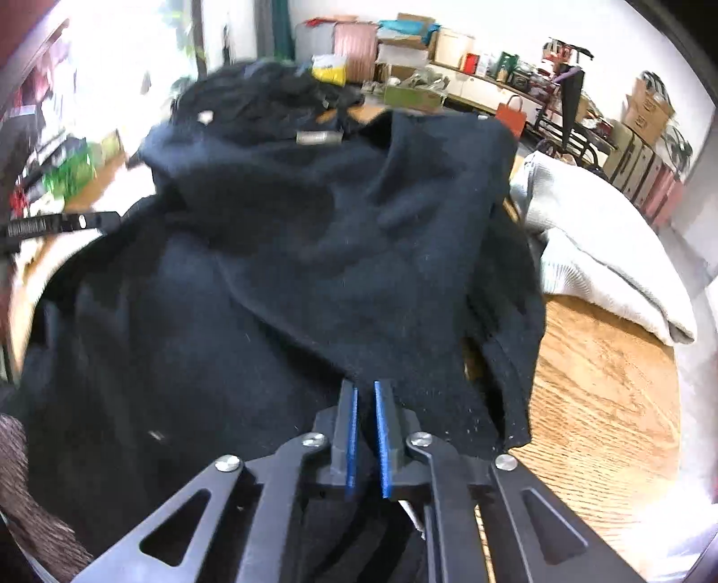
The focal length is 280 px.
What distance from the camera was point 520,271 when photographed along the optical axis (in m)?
0.206

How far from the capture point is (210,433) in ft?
0.415

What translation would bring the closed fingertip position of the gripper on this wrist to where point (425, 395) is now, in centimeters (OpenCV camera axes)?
(3.3, 0.7, 0.9)

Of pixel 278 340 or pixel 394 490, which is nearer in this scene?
pixel 394 490

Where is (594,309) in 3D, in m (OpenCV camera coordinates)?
(0.256, -0.003, 0.222)

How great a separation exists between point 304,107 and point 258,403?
1.594ft

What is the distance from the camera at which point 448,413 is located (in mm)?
135

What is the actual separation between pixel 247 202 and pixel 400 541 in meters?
0.256

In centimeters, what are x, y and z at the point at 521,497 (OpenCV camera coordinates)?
(4.3, 4.9, 5.2)

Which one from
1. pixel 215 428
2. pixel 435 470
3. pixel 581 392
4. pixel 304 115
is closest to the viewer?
pixel 435 470

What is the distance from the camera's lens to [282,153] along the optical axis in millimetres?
233

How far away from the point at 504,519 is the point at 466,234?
0.583ft

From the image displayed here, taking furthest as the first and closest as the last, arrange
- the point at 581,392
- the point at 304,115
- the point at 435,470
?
the point at 304,115 → the point at 581,392 → the point at 435,470

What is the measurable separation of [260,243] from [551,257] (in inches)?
9.74

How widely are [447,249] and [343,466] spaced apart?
0.156m

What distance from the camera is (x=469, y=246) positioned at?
0.180 m

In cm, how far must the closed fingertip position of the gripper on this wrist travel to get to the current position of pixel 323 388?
2.9

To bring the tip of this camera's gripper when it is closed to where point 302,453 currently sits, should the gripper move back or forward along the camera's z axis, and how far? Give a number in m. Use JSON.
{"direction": "back", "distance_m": 0.058}

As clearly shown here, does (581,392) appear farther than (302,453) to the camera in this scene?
Yes

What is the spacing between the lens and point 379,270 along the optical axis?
18.2 centimetres

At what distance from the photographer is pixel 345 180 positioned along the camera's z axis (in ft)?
0.767

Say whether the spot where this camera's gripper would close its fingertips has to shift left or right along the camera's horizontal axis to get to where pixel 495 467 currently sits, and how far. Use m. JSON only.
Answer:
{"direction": "right", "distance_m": 0.038}

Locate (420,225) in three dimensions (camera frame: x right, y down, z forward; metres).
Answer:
(0.046, -0.066, 0.201)

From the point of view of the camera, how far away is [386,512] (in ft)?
0.372

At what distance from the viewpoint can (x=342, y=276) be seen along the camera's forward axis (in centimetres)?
18.1

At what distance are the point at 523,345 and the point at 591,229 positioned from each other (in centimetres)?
16.4
